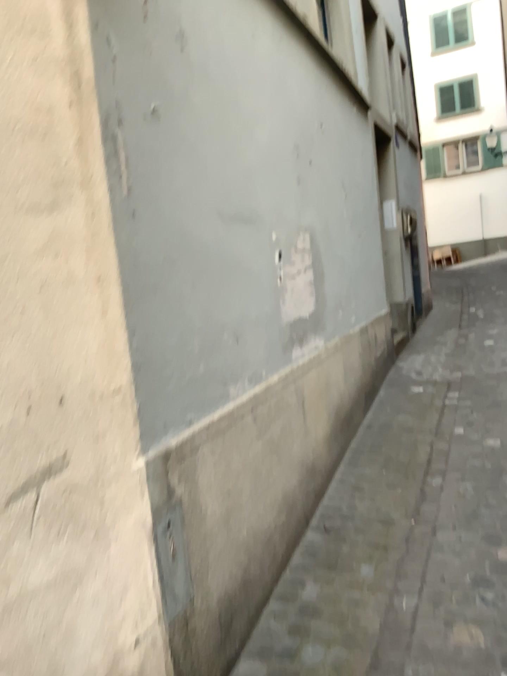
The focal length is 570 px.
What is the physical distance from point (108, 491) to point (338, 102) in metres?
3.52

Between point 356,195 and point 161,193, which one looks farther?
point 356,195

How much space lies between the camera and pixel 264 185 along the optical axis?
2516 millimetres

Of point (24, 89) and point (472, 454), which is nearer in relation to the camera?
point (24, 89)

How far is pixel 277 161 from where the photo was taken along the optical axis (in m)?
2.70

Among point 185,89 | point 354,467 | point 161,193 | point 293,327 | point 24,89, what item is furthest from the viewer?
point 354,467

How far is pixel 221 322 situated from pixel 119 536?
0.87 m

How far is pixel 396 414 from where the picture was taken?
4133mm

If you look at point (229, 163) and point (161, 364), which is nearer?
point (161, 364)

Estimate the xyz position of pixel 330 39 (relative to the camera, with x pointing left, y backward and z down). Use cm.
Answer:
(-52, -389, -203)

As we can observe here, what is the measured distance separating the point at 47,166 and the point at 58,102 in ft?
0.51

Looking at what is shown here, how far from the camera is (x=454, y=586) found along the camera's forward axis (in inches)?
85.0

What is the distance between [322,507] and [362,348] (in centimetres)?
159

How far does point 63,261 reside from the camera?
1.22 meters

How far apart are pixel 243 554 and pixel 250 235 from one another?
1.23 metres

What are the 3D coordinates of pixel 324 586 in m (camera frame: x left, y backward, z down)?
(-0.28, -2.24, 0.99)

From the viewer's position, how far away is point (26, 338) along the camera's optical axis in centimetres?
112

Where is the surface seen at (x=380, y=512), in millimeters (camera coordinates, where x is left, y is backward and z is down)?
(-612, -2768, 859)

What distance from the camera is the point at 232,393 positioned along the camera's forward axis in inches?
81.3

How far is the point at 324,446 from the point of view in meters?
3.14

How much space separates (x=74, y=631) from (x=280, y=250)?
6.07 ft

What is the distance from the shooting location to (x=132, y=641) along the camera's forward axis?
1.38 meters

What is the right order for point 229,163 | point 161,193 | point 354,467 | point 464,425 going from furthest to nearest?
point 464,425, point 354,467, point 229,163, point 161,193
